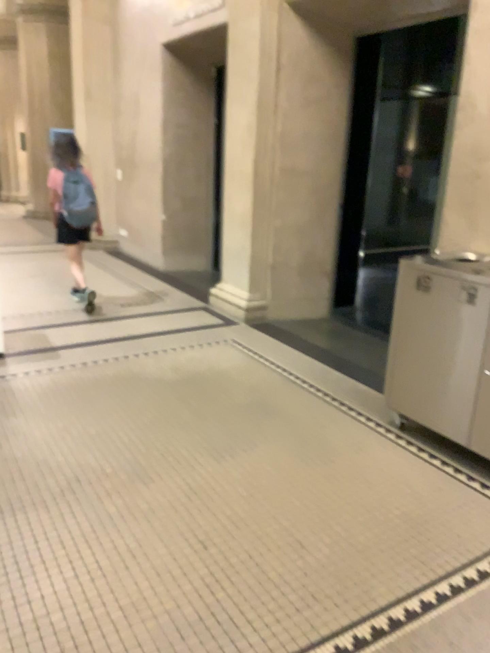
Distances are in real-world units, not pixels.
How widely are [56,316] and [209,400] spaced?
80.3 inches

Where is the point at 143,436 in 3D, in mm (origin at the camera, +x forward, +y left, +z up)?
(3033, 555, -642)

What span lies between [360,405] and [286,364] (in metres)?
0.80

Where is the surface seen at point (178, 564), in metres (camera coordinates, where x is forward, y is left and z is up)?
(2.11, 0.25, -0.93)

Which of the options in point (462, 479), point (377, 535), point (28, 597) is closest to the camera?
point (28, 597)

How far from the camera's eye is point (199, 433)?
10.1 feet

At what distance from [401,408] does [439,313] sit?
0.62 meters

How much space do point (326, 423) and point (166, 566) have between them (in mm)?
1445

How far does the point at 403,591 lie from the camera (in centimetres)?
199

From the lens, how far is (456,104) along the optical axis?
3.21m

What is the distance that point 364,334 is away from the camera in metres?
4.98

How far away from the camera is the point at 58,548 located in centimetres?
216

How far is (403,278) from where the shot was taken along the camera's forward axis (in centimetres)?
302

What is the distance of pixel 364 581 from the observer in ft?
6.71

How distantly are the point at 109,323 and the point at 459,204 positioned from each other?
2964 mm

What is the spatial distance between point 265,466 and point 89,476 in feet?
2.81

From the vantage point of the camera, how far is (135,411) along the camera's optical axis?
333 cm

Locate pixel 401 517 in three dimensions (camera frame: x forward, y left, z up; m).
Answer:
(2.43, -0.69, -0.87)

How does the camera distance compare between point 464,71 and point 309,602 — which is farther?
point 464,71

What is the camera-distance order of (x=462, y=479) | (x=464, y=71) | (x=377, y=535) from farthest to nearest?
(x=464, y=71) → (x=462, y=479) → (x=377, y=535)

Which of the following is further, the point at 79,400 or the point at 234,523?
the point at 79,400

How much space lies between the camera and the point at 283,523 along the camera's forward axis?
237 centimetres
